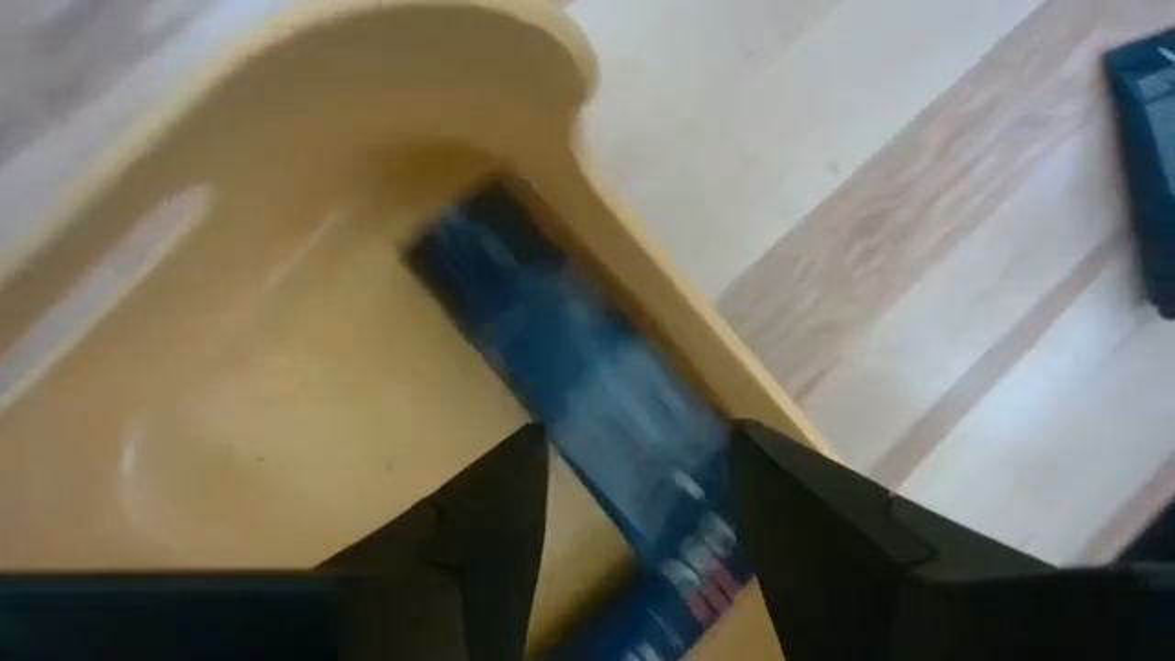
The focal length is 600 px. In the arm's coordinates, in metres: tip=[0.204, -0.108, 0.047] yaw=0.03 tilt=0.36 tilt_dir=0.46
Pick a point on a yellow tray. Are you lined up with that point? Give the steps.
Yellow tray: at (276, 349)
Spot straight below the gripper: (554, 362)
Offset right in the picture ≈ -0.070 m
Offset up in the picture ≈ 0.009 m
Picture right, in the arm's axes = (cos(yaw), sin(yaw)) = (cos(0.03), sin(0.03)) = (1.000, 0.030)
Picture up, in the arm's axes = (-sin(yaw), cos(yaw)) = (-0.030, 1.000)
Move = offset right × picture right + offset up × picture up = -0.070 × (1.000, 0.030) + 0.009 × (-0.030, 1.000) = (-0.070, 0.007) m
Target = tip + move = (0.204, -0.108) + (-0.070, 0.007) = (0.134, -0.101) m
Length of the move = √((-0.070)² + 0.007²) = 0.070 m
Lined up (within 0.02 m)? 0.070 ≥ 0.02, so no
